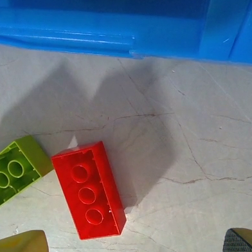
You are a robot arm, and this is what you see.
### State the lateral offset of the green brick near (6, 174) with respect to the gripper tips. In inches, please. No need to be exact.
left: 4 in

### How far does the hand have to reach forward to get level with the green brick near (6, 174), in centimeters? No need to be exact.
roughly 9 cm

